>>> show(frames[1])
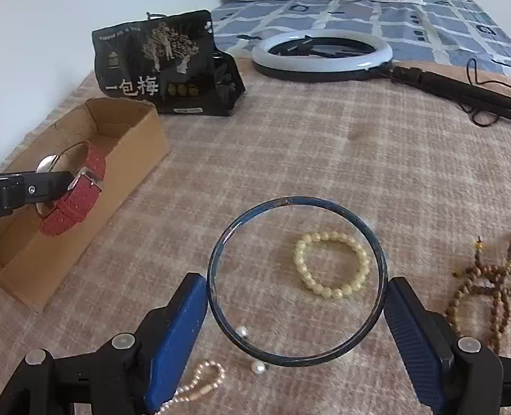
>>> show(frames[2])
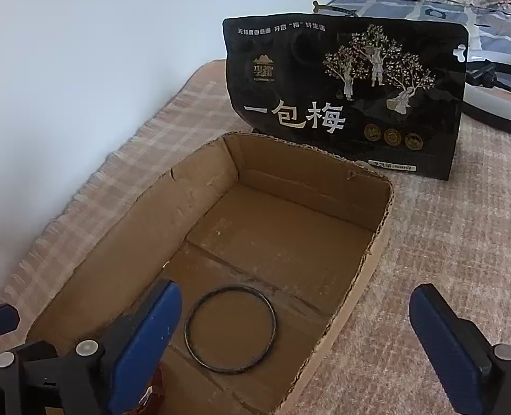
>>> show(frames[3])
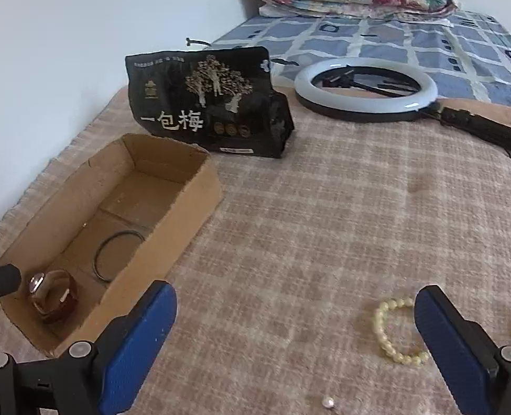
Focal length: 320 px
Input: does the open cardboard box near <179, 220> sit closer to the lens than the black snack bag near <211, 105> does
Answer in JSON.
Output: {"estimate": true}
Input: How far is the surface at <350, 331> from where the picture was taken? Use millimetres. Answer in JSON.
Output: {"estimate_mm": 238}
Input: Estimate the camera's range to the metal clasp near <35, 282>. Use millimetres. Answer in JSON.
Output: {"estimate_mm": 284}
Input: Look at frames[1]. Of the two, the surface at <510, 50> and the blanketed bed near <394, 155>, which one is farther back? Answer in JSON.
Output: {"estimate": "surface at <510, 50>"}
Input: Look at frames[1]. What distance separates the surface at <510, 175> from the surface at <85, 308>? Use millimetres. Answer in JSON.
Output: {"estimate_mm": 443}
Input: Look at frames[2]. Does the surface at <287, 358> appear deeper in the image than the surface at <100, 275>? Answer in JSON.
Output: {"estimate": false}
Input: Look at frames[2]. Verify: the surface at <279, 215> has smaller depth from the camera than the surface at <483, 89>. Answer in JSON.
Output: {"estimate": true}
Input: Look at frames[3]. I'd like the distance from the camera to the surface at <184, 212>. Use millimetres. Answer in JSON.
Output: {"estimate_mm": 303}
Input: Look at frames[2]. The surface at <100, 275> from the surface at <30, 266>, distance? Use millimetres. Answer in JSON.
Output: {"estimate_mm": 180}
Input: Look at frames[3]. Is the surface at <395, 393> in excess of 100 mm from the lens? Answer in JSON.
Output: {"estimate": true}
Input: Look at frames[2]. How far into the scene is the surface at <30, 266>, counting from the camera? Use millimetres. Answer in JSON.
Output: {"estimate_mm": 318}
